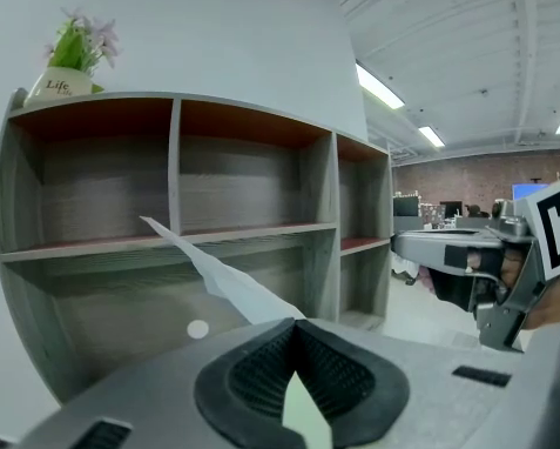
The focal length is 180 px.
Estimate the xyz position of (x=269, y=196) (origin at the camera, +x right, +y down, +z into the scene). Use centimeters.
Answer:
(-2.6, -6.8, 43.5)

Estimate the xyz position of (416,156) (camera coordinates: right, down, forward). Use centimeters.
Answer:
(374.9, -194.9, 399.8)

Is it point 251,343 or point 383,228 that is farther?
point 383,228

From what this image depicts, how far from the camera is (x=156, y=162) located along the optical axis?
1.024 ft

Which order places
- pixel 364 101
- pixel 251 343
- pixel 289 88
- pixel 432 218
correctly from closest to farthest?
1. pixel 251 343
2. pixel 289 88
3. pixel 432 218
4. pixel 364 101

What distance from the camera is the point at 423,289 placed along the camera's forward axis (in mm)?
1918

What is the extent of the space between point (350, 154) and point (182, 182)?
0.460m

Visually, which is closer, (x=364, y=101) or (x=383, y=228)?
(x=383, y=228)

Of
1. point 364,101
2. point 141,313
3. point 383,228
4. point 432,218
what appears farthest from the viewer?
point 364,101

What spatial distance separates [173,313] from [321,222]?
1.259 feet

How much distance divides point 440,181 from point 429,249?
5481 millimetres

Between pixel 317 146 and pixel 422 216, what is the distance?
2.468m

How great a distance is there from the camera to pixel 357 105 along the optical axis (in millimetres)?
608

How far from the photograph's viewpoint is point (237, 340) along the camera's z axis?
7.8 centimetres

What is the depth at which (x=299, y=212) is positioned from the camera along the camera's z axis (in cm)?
48.0

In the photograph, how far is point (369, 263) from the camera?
570mm

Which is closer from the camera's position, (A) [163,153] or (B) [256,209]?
(A) [163,153]

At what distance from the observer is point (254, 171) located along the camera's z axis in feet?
1.356

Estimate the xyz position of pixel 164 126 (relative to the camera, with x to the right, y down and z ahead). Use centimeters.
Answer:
(-21.6, -18.4, 28.1)

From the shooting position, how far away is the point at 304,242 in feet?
1.567

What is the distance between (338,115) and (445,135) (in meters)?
4.659

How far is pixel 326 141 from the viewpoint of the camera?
0.375 m

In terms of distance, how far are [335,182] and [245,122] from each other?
0.218 metres
